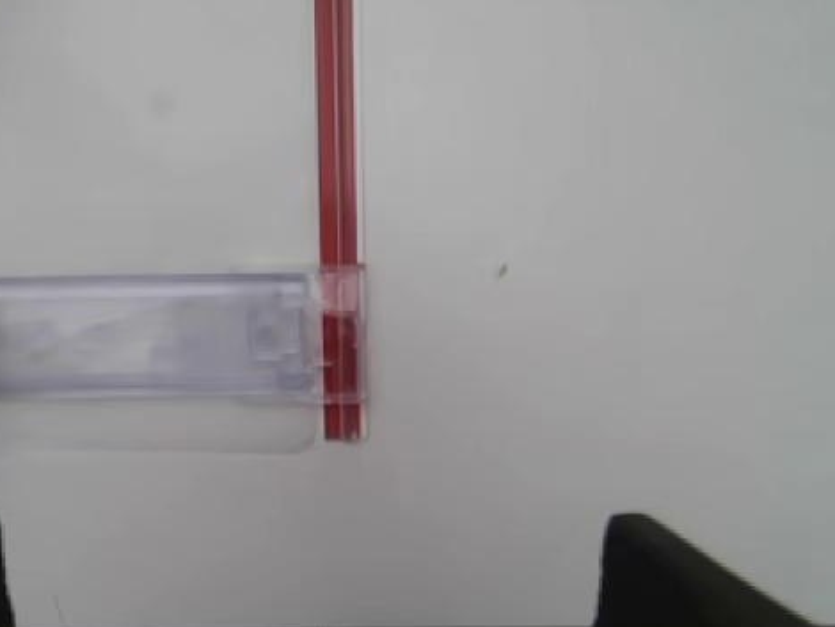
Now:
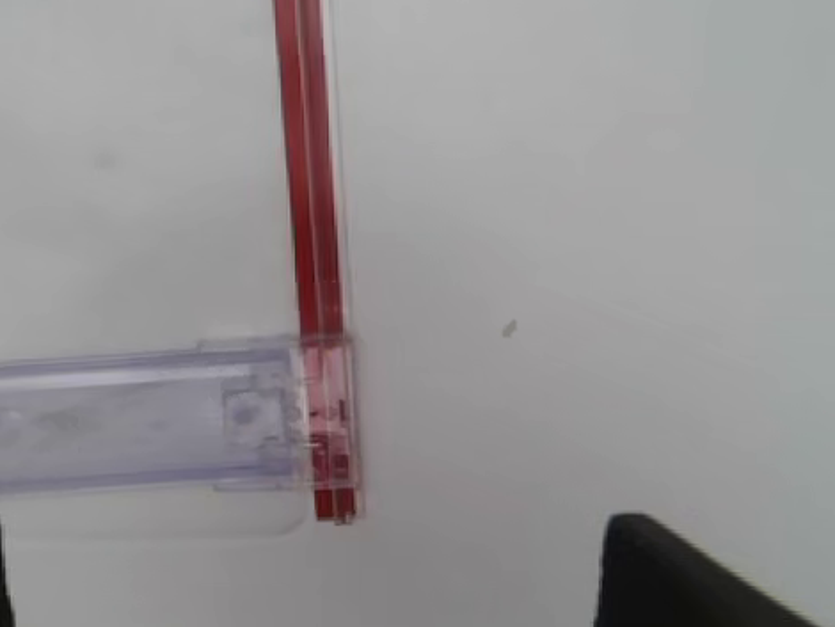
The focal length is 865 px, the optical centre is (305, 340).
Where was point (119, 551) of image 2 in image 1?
[145, 462]
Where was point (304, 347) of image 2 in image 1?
[323, 274]
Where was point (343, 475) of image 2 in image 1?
[351, 392]
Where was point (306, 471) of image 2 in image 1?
[318, 388]
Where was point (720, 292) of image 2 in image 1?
[679, 239]
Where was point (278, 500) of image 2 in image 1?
[292, 414]
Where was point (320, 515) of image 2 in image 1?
[329, 432]
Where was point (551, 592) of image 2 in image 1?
[537, 521]
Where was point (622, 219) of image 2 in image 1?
[594, 172]
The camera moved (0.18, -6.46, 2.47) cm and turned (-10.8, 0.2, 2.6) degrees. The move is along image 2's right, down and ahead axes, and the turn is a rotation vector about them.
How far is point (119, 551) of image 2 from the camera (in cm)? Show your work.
Match in image 1: (145, 462)
Lens distortion: small
With the camera's turn undone = (145, 462) rotated by (10.8, -0.2, -2.6) degrees = (145, 305)
Parallax in y = 305 - 551 = -246 px
Pixels from centre = 305 - 340 = -35 px
Depth = (focal length · move down - pixels from centre · move ahead) / parallax = (865 · (-6.46) - (-35) · 2.47) / (-246) = (-5587.9 - (-86.45)) / (-246) = -5501.45 / (-246) = 22.4 cm
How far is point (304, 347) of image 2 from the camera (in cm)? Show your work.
Match in image 1: (323, 274)
Lens distortion: small
With the camera's turn undone = (323, 274) rotated by (10.8, -0.2, -2.6) degrees = (314, 105)
Parallax in y = 105 - 347 = -242 px
Pixels from centre = 105 - 340 = -235 px
Depth = (focal length · move down - pixels from centre · move ahead) / parallax = (865 · (-6.46) - (-235) · 2.47) / (-242) = (-5587.9 - (-580.45)) / (-242) = -5007.45 / (-242) = 20.7 cm
